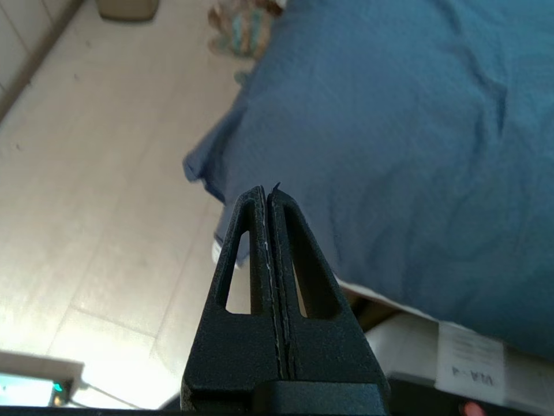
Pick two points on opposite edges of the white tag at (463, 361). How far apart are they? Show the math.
Actual size ~ 10.6 cm
Edge pixels: (437, 355), (504, 372)
Size in pixels = sqrt((504 - 437)**2 + (372 - 355)**2) = 69 px
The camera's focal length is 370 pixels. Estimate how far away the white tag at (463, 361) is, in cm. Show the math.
Distance from the camera = focal length * actual size / size in pixels = 370 * 10.6 / 69 = 56.8 cm
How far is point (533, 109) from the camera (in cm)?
33.1
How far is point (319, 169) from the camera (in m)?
0.36
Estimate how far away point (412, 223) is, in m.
0.37
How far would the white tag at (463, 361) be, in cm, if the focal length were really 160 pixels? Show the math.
Distance from the camera = focal length * actual size / size in pixels = 160 * 10.6 / 69 = 24.6 cm
